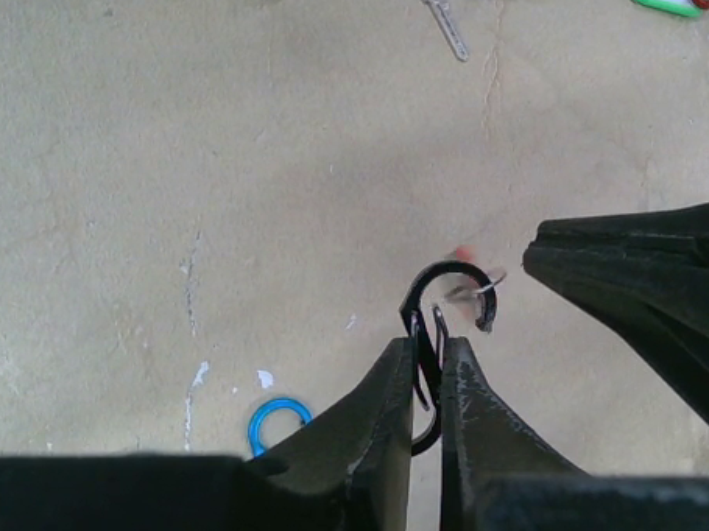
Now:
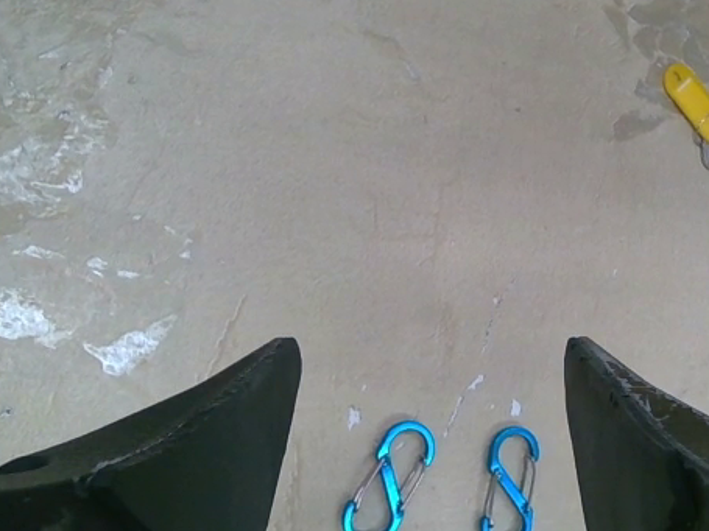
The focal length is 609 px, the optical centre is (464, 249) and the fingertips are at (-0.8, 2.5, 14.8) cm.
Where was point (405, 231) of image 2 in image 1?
[13, 237]
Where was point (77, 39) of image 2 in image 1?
out of view
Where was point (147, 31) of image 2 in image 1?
out of view
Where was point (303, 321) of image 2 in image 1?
out of view
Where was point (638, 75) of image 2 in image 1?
out of view
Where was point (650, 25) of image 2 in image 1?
out of view
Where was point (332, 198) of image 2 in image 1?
out of view
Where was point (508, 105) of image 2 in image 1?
[91, 12]
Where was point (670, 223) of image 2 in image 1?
[384, 80]
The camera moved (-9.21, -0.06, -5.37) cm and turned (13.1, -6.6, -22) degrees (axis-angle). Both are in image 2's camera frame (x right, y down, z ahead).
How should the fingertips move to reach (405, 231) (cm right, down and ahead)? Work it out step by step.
Match in image 1: (13, 237)
Lens distortion: small
With the camera's turn undone = (13, 237) rotated by (-13.1, 6.6, 22) degrees = (124, 226)
Shift in x = 124 − 405 = -281 px
Pixels from centre = 124 − 464 = -340 px
Depth = (focal length × move right − pixels from centre × move ahead) ÷ shift = (609 × (-9.21) − (-340) × (-5.37)) ÷ (-281) = (-5608.89 − 1825.8) ÷ (-281) = -7434.69 ÷ (-281) = 26.5 cm
Right of the camera = (x − centre x) × depth ÷ focal length = (405 − 464) × 26.5 ÷ 609 = -2.6 cm
Down from the camera = (y − centre y) × depth ÷ focal length = (231 − 249) × 26.5 ÷ 609 = -0.8 cm
From the fingertips = (right, down, depth) − fingertips = (-2.6, -0.8, 26.5) − (-0.8, 2.5, 14.8) = (-1.8, -3.3, 11.7) cm
Between the fingers? no
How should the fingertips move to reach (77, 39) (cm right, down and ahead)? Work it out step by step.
Match in image 1: out of view, so can't triangulate
Depth ≈ 22.6 cm
Right of the camera ≈ -14.6 cm
Down from the camera ≈ -7.9 cm
From the fingertips = (right, down, depth) − fingertips = (-14.6, -7.9, 22.6) − (-0.8, 2.5, 14.8) = (-13.8, -10.4, 7.8) cm
Between the fingers? no
